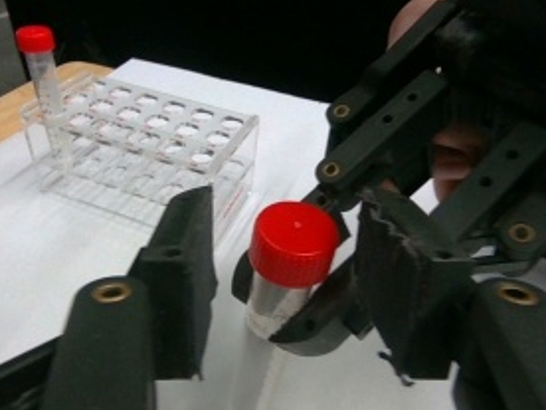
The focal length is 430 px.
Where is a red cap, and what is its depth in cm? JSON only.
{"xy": [295, 230], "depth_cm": 10.5}
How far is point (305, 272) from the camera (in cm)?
10.2
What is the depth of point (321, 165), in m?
0.137
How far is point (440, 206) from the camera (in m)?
0.114
